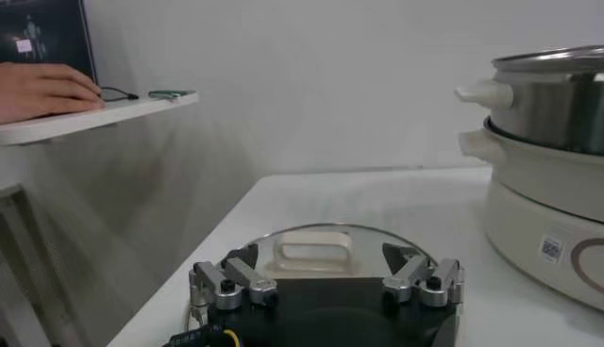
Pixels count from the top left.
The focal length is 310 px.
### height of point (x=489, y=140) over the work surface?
Relative to the work surface, the height of point (x=489, y=140) is 0.139 metres.

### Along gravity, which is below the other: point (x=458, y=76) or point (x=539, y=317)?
Of point (x=458, y=76) and point (x=539, y=317), point (x=539, y=317) is lower.

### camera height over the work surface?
The lens's height over the work surface is 0.237 metres.

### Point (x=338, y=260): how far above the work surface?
Measured up from the work surface, point (x=338, y=260) is at 0.035 metres.

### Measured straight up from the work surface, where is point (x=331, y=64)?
Relative to the work surface, the height of point (x=331, y=64) is 0.228 metres.

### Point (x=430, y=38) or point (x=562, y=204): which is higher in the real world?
The one that's higher is point (x=430, y=38).

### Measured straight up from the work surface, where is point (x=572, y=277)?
Point (x=572, y=277) is 0.034 metres above the work surface.

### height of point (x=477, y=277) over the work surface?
Point (x=477, y=277) is 0.000 metres above the work surface.

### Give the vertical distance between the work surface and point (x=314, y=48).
Measured up from the work surface, point (x=314, y=48) is at 0.264 metres.

